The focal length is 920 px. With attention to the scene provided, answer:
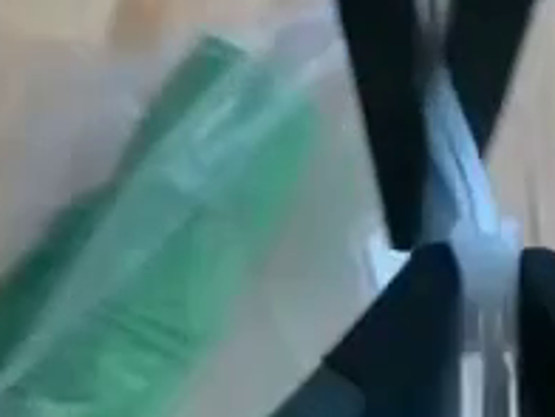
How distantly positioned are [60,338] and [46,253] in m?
0.02

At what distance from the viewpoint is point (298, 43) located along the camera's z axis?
271 millimetres

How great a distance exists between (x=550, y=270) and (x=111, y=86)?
19.2cm

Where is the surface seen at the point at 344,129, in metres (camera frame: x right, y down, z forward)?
(0.020, -0.023, 0.259)

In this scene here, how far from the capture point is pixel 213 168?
254 millimetres

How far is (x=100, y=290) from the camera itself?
241 mm

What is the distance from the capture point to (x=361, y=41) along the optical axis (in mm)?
126

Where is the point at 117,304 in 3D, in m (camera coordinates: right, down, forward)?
(-0.039, 0.023, 0.239)

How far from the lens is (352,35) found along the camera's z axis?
12.6 cm

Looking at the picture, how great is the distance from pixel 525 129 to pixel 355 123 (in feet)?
0.16

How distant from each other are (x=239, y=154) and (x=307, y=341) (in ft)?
0.18

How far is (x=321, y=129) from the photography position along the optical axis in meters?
0.26

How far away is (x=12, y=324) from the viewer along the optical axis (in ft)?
0.78

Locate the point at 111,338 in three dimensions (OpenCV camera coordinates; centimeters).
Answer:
(-3.9, 3.1, 23.5)

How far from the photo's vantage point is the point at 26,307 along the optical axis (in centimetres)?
23.9

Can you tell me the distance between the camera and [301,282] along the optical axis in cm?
24.0

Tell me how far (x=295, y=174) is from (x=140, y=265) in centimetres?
4.7
